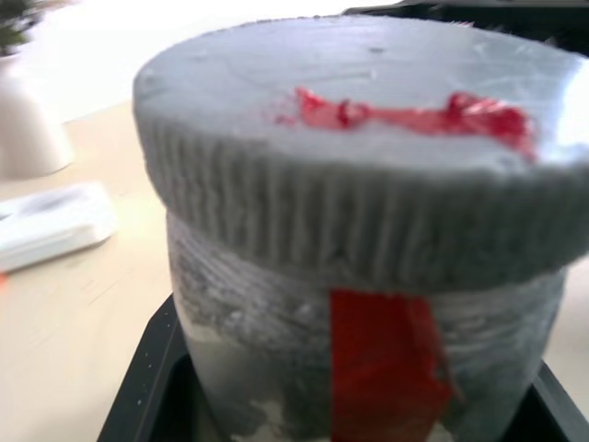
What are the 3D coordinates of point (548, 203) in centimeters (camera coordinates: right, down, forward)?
(3.2, -0.2, 4.6)

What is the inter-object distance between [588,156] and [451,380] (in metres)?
0.037

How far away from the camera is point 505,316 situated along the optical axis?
0.057 m

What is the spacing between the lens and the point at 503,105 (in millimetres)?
51

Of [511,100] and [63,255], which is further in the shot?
[63,255]

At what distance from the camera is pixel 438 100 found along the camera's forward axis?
0.052 m

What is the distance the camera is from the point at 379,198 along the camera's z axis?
44 millimetres

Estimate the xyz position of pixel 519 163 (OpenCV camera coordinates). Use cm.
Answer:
(2.8, -0.7, 4.4)

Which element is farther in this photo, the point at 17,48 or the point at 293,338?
the point at 17,48

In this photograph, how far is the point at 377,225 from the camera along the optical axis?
0.046 metres

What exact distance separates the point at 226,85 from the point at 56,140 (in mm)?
504

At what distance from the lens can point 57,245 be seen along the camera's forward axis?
1.000ft

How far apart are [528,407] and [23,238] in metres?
0.355

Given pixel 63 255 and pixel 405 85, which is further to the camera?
pixel 63 255

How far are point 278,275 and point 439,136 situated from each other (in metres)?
0.029

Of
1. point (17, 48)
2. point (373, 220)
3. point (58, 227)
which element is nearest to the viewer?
point (373, 220)

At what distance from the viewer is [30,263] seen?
0.986 ft

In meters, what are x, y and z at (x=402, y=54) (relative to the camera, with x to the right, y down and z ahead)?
(0.019, -0.029, 0.063)

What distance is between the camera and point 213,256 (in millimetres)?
56

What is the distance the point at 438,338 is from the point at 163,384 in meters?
0.045

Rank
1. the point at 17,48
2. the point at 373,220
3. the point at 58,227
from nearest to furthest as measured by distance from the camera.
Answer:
1. the point at 373,220
2. the point at 58,227
3. the point at 17,48

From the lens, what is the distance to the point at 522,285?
0.060 metres

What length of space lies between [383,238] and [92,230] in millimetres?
328
